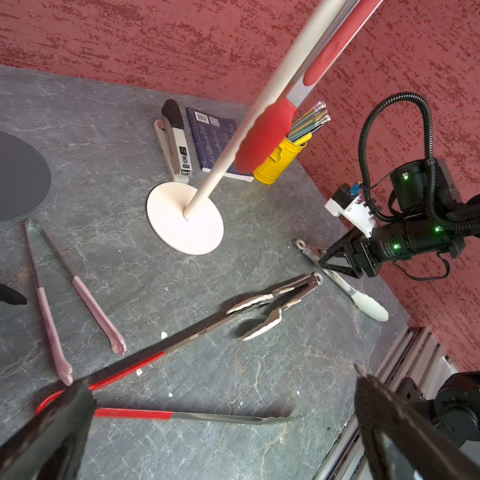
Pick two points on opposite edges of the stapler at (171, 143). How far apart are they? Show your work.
Actual size ≈ 14.5 cm
Opposite edges: (164, 103), (179, 181)
Size in the image = √((179 - 164)² + (181 - 103)²) = 79 px
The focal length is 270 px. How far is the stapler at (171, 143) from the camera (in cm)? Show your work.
Distance = focal length × actual size / size in the image = 270 × 14.5 / 79 = 49.6 cm
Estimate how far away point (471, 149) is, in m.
0.571
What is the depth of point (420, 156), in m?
0.636
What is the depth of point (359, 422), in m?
0.094
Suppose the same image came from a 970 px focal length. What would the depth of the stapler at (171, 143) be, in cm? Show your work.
Distance = focal length × actual size / size in the image = 970 × 14.5 / 79 = 178.0 cm
